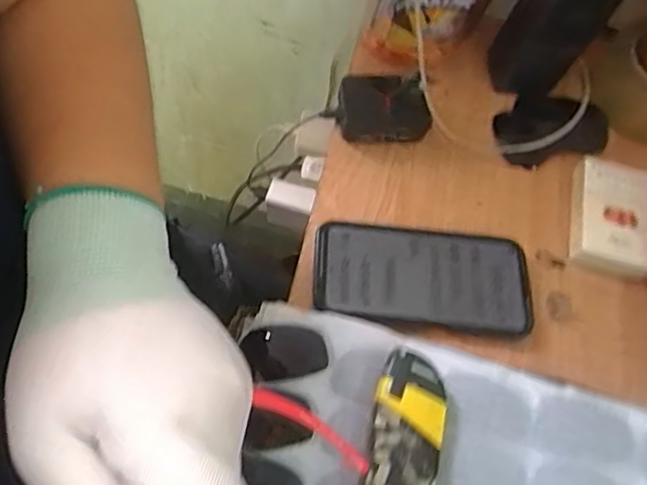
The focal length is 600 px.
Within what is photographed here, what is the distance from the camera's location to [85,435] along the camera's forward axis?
7.38 inches

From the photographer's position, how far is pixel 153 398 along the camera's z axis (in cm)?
18.1

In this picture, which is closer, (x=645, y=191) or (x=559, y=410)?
(x=559, y=410)

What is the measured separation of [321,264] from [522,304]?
15.5 centimetres

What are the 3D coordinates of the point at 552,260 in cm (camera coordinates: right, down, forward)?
(18.1, 1.1, 54.0)

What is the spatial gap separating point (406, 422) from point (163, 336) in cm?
19.3

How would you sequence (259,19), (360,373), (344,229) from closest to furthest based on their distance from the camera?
(360,373) < (344,229) < (259,19)

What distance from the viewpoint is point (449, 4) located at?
516mm

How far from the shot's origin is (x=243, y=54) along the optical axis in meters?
0.77

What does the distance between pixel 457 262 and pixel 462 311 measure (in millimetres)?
39

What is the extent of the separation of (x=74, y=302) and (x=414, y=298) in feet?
1.09

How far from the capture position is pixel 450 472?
0.37 metres

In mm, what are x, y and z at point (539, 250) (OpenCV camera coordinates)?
(173, 3, 543)

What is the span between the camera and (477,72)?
61.2cm

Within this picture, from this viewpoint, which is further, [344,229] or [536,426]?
[344,229]

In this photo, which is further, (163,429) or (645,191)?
(645,191)

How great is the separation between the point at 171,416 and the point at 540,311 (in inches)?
15.64

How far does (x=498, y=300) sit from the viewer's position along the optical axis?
0.50m

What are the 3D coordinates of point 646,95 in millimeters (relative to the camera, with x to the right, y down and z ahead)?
(273, -131, 570)

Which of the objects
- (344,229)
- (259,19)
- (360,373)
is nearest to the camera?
(360,373)

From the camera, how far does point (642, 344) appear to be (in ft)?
1.71

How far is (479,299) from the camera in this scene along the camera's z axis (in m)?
0.50

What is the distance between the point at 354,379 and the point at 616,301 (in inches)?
10.42
